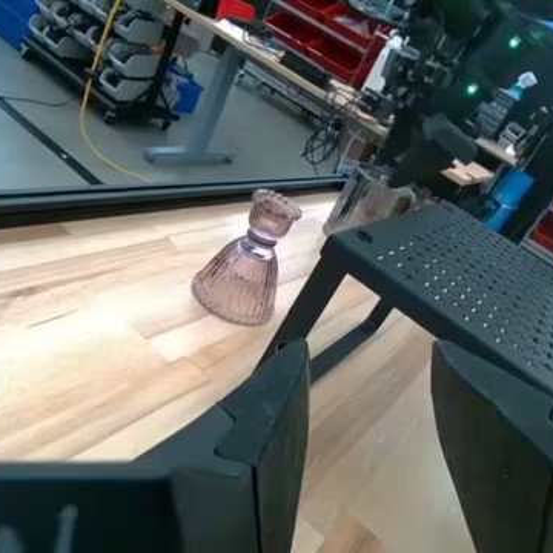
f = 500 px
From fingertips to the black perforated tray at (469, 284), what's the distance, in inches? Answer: 6.6 inches
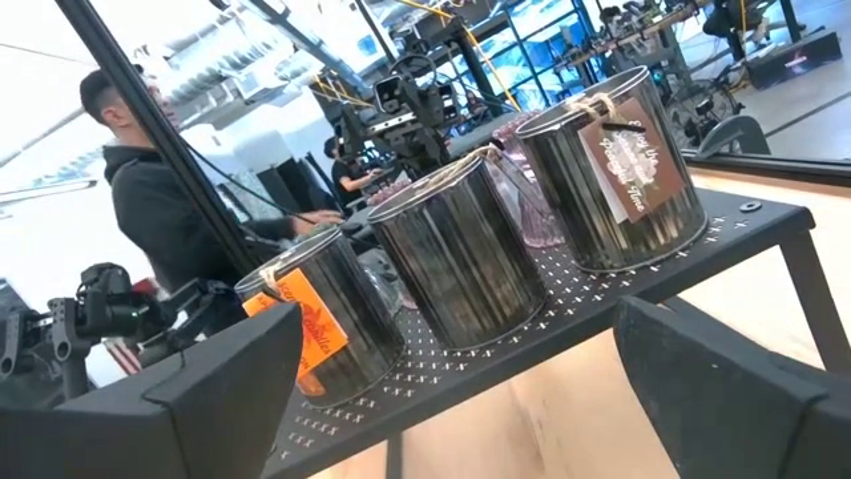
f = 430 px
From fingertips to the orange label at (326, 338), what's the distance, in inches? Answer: 5.8 inches
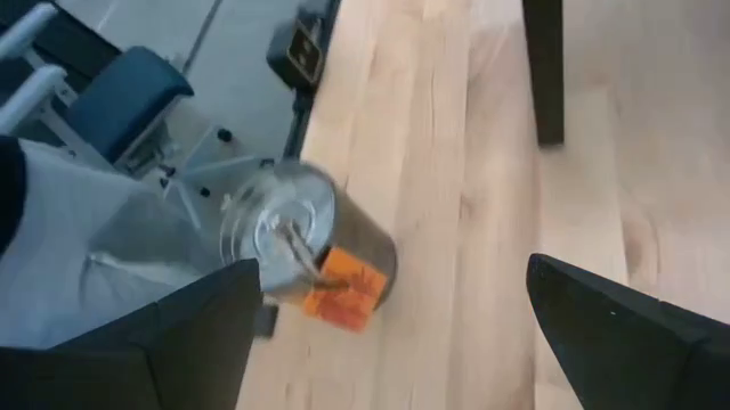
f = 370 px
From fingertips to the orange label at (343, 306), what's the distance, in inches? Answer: 3.7 inches
